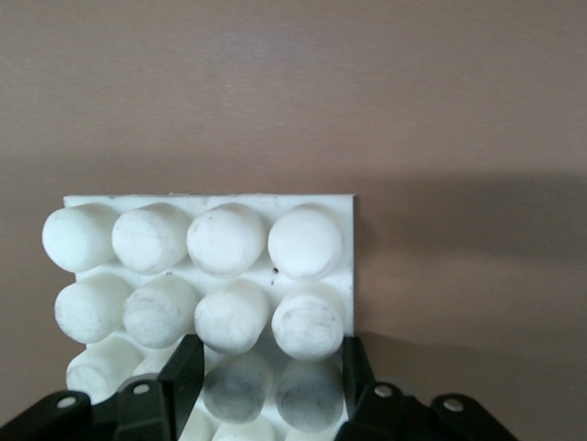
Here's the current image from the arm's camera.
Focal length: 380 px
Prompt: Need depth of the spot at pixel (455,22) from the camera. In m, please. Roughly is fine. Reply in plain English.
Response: The distance from the camera to the spot at pixel (455,22) is 0.13 meters.

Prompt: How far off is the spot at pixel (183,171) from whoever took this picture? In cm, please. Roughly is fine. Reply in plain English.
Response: The distance between the lens and the spot at pixel (183,171) is 16 centimeters.

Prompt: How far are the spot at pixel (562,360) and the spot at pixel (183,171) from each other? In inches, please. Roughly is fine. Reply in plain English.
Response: The spot at pixel (562,360) and the spot at pixel (183,171) sit about 7 inches from each other.

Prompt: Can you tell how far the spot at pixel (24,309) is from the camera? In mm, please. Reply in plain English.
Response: From the viewpoint of this photo, the spot at pixel (24,309) is 201 millimeters away.

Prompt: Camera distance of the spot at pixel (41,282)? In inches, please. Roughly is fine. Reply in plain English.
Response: The camera is separated from the spot at pixel (41,282) by 8 inches.

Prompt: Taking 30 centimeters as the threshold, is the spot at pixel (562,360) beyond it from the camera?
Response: No

